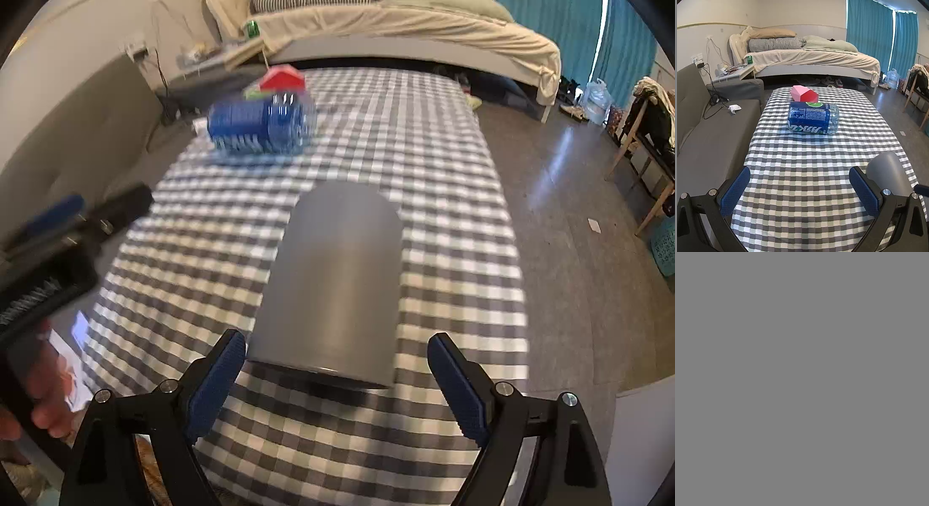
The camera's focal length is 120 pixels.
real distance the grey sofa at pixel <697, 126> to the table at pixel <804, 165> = 879 mm
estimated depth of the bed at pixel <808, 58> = 1401 mm
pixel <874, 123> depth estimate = 323 mm
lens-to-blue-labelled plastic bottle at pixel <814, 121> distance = 250 mm
